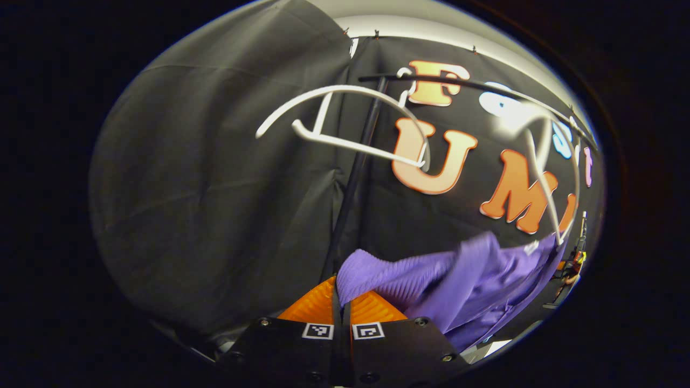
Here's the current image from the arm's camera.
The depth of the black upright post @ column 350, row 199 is 0.335 m.
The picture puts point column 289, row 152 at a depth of 0.561 m.
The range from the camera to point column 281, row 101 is 0.441 m.
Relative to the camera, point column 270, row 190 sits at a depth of 0.546 m.
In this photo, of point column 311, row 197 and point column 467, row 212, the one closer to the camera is point column 467, row 212.
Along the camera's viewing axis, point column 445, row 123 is 0.537 m out.
